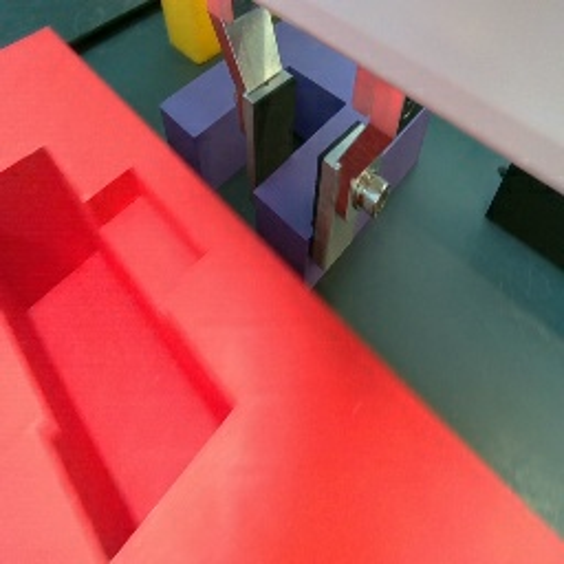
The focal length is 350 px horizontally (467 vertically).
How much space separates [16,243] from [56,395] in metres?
0.054

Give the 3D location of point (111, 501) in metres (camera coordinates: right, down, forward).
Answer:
(-0.047, 0.046, 0.097)

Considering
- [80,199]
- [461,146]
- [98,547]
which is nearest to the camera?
[98,547]

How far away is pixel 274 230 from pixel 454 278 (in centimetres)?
8.6

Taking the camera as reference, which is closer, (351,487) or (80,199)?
(351,487)

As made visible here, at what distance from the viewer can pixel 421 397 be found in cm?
13.5

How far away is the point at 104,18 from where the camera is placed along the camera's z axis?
0.849 feet

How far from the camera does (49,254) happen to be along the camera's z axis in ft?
0.470

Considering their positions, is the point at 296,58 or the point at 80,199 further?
the point at 296,58

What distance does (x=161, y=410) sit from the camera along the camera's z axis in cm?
12.7

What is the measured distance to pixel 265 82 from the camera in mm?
142

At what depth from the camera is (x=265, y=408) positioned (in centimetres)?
7.9

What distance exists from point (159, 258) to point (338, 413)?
6.8cm

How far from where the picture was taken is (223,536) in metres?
0.068

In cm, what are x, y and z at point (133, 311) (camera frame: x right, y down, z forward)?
(-6.0, 0.9, 14.6)

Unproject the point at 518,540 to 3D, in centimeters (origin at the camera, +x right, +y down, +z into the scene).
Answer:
(4.7, 3.7, 6.6)

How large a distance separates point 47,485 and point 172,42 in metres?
0.250

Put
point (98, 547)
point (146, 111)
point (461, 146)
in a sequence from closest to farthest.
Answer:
point (98, 547) → point (461, 146) → point (146, 111)

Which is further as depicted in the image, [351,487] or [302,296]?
[302,296]

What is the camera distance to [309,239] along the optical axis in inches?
5.66

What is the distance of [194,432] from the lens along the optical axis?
4.82 inches

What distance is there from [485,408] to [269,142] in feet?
0.397

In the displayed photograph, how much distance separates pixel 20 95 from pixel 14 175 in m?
0.033
